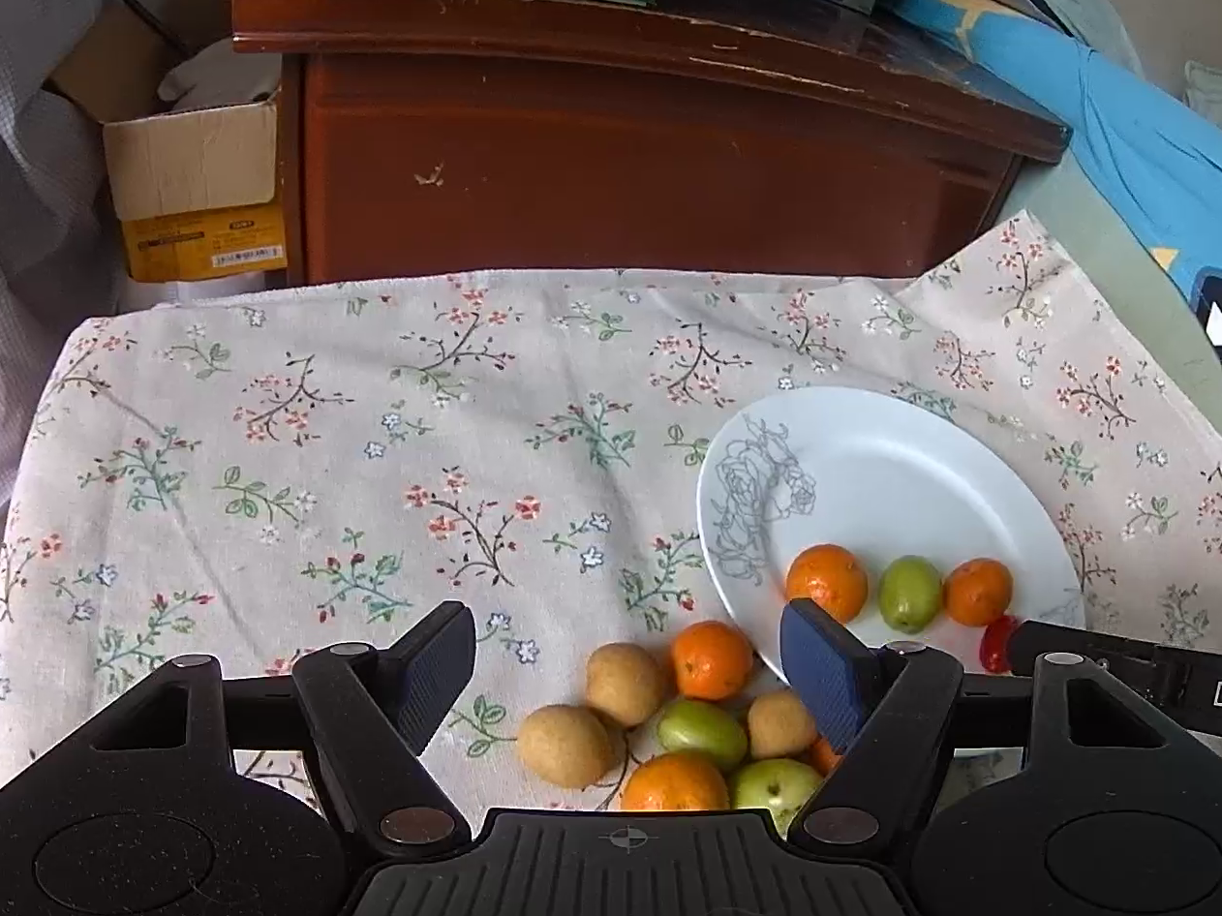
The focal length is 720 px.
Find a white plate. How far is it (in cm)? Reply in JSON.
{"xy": [852, 468], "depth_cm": 35.3}
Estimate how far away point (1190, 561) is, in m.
0.326
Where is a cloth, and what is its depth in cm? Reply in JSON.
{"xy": [255, 481], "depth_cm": 27.4}
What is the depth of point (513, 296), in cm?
37.7
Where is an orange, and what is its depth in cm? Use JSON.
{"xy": [713, 656], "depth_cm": 24.2}
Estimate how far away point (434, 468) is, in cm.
30.2
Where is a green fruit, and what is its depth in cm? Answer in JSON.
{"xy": [690, 726], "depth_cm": 22.6}
